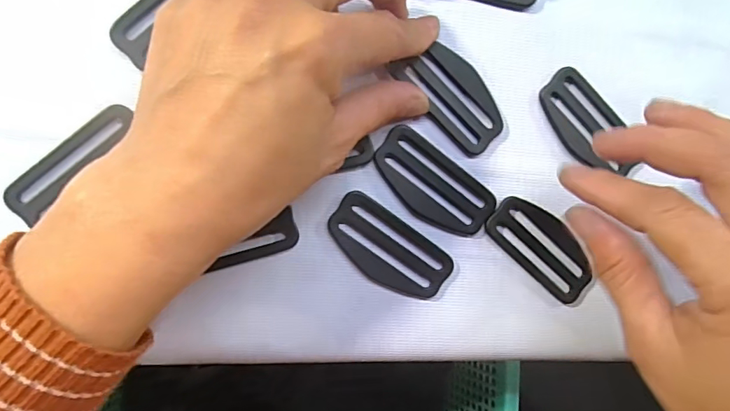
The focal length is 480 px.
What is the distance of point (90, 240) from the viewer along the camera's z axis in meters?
0.150

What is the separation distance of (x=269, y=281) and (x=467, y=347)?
0.097m

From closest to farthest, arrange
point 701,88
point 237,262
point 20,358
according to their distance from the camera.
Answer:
point 20,358 < point 237,262 < point 701,88

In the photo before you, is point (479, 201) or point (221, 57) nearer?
point (221, 57)

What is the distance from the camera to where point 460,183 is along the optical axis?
0.221 m

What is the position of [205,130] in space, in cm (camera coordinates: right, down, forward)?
(-4.8, -2.2, 14.9)

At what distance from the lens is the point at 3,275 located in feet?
0.507

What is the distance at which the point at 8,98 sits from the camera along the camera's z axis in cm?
40.0

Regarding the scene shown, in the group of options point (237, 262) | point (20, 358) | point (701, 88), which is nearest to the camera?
point (20, 358)

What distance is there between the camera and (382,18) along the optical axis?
177 mm

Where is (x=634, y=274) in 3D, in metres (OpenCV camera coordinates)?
(0.097, 0.025, 0.169)

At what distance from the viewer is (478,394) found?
0.353 metres

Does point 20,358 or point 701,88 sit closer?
point 20,358

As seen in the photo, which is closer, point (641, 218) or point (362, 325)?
point (641, 218)

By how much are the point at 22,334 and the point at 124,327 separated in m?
0.027

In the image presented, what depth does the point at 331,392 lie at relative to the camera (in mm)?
385

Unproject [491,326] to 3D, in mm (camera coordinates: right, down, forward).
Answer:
(60, 58, 225)

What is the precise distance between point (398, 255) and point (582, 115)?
0.109 m

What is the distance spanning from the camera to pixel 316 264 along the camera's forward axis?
0.215 m

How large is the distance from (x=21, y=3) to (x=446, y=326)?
16.02 inches

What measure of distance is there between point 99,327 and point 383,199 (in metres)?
0.119

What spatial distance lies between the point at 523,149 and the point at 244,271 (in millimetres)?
139

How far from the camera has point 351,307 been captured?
218mm
